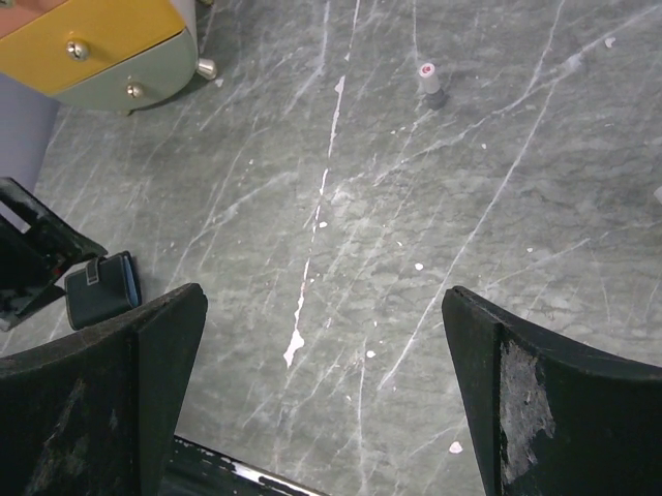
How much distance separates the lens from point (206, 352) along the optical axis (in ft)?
1.49

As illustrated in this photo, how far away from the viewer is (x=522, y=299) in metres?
0.35

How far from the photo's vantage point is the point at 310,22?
1.640 ft

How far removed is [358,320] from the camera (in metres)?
0.40

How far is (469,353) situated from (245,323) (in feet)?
1.18

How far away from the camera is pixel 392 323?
38.5cm

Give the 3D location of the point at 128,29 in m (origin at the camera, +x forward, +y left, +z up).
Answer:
(0.428, 0.223, 0.230)

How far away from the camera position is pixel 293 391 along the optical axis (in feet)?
1.34

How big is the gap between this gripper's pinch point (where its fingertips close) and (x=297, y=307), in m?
0.28

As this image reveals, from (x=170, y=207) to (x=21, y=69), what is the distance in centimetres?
22.1

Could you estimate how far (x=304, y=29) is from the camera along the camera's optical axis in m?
0.50

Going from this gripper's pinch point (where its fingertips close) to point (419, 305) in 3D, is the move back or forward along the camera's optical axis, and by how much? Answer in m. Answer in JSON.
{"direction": "forward", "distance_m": 0.230}

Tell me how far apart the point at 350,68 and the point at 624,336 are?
0.38m

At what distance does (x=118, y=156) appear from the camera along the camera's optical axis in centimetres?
58.0

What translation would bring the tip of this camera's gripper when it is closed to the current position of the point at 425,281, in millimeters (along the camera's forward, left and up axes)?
(233, -85, -17)

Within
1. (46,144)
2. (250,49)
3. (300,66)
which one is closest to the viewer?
(300,66)

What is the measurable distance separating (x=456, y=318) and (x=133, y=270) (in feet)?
1.58

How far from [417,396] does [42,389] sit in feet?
1.11

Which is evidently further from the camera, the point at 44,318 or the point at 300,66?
the point at 44,318

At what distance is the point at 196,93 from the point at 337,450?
1.551 feet

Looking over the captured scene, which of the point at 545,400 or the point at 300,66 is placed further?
the point at 300,66

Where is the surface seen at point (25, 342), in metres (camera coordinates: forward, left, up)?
(0.571, 0.445, -0.139)

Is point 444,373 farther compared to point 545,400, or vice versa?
point 444,373

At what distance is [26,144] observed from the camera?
641 mm

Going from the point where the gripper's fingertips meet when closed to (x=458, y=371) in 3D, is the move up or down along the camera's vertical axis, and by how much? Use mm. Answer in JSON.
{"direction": "down", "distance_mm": 24}

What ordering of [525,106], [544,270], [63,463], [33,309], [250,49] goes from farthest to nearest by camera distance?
[250,49] > [33,309] > [525,106] > [544,270] > [63,463]

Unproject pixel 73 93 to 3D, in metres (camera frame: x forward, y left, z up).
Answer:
(0.510, 0.336, 0.193)
